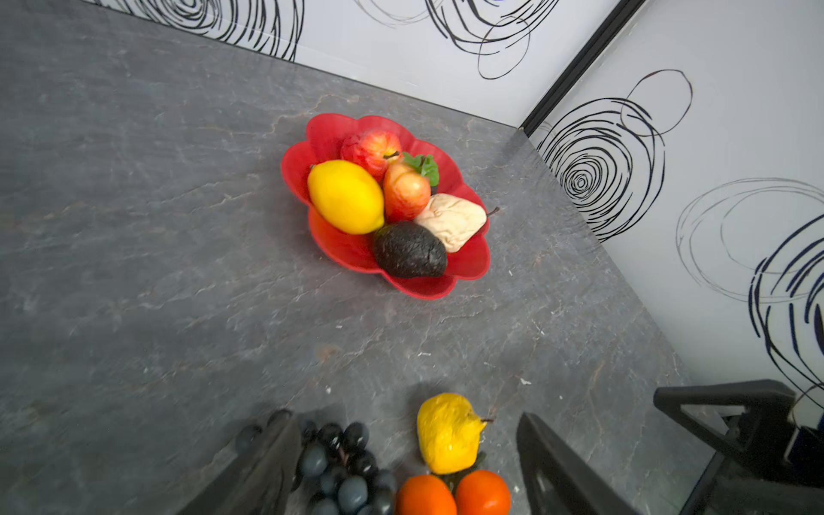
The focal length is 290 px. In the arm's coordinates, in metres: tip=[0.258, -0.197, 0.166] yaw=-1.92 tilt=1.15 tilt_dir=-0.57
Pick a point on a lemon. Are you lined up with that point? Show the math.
Lemon: at (344, 192)
Going straight down, the gripper lands at: (320, 459)
Error right in the picture: about -0.016 m (measured in the arm's xy plane; from this camera angle, the point appears right of the landing spot)
Error up in the picture: about 0.207 m
Picture right, in the arm's axes = (cos(yaw), sin(yaw)) = (cos(-1.92), sin(-1.92)) = (-0.342, -0.940)
Picture up, in the arm's axes = (-sin(yaw), cos(yaw)) = (0.940, -0.342)
Move = error right * picture right + error up * picture up = -0.016 * (-0.342, -0.940) + 0.207 * (0.940, -0.342) = (0.200, -0.056) m
Goal = tip + move = (0.258, -0.197) + (0.200, -0.056) = (0.458, -0.253) m
Distance to move = sqrt(0.200^2 + (-0.056)^2) = 0.208 m
Lined up (within 0.02 m)? 0.208 >= 0.02, so no
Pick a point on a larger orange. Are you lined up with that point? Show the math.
Larger orange: at (425, 498)
Going straight down, the gripper lands at: (320, 459)
Error right in the picture: about 0.079 m
Error up in the picture: about -0.020 m
Picture right, in the arm's axes = (cos(yaw), sin(yaw)) = (cos(-1.92), sin(-1.92)) = (-0.342, -0.940)
Picture up, in the arm's axes = (-sin(yaw), cos(yaw)) = (0.940, -0.342)
Move = error right * picture right + error up * picture up = 0.079 * (-0.342, -0.940) + (-0.020) * (0.940, -0.342) = (-0.046, -0.067) m
Goal = tip + move = (0.258, -0.197) + (-0.046, -0.067) = (0.212, -0.264) m
Distance to move = sqrt((-0.046)^2 + (-0.067)^2) = 0.081 m
Lined up (within 0.02 m)? 0.081 >= 0.02, so no
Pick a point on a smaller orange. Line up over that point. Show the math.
Smaller orange: at (482, 496)
Going straight down, the gripper lands at: (320, 459)
Error right in the picture: about 0.126 m
Error up in the picture: about -0.020 m
Picture right, in the arm's axes = (cos(yaw), sin(yaw)) = (cos(-1.92), sin(-1.92)) = (-0.342, -0.940)
Picture up, in the arm's axes = (-sin(yaw), cos(yaw)) = (0.940, -0.342)
Move = error right * picture right + error up * picture up = 0.126 * (-0.342, -0.940) + (-0.020) * (0.940, -0.342) = (-0.062, -0.112) m
Goal = tip + move = (0.258, -0.197) + (-0.062, -0.112) = (0.196, -0.309) m
Distance to move = sqrt((-0.062)^2 + (-0.112)^2) = 0.128 m
Lined up before the move (within 0.02 m)? 0.128 >= 0.02, so no
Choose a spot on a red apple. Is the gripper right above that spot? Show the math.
Red apple: at (370, 149)
Going straight down, the gripper lands at: (320, 459)
Error right in the picture: about 0.002 m
Error up in the picture: about 0.265 m
Picture right, in the arm's axes = (cos(yaw), sin(yaw)) = (cos(-1.92), sin(-1.92)) = (-0.342, -0.940)
Picture up, in the arm's axes = (-sin(yaw), cos(yaw)) = (0.940, -0.342)
Move = error right * picture right + error up * picture up = 0.002 * (-0.342, -0.940) + 0.265 * (0.940, -0.342) = (0.248, -0.093) m
Goal = tip + move = (0.258, -0.197) + (0.248, -0.093) = (0.506, -0.290) m
Distance to move = sqrt(0.248^2 + (-0.093)^2) = 0.265 m
Lined up (within 0.02 m)? 0.265 >= 0.02, so no
